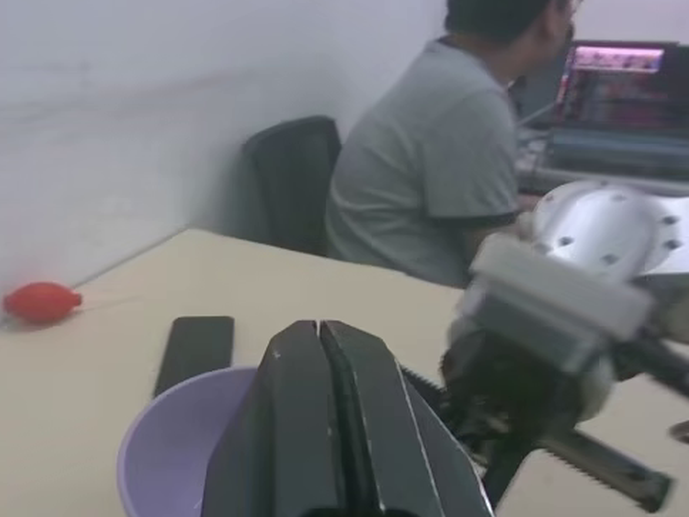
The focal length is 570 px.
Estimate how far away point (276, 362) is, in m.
0.076
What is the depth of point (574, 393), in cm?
18.5
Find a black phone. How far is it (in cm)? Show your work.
Location: (192, 349)
Edge pixels: (162, 356), (231, 356)
Span in the image = 231 - 162 = 69 px
True span ≈ 7.1 cm
Depth = focal length × true span / span in the image = 570 × 7.1 / 69 = 58.7 cm
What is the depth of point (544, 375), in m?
0.180
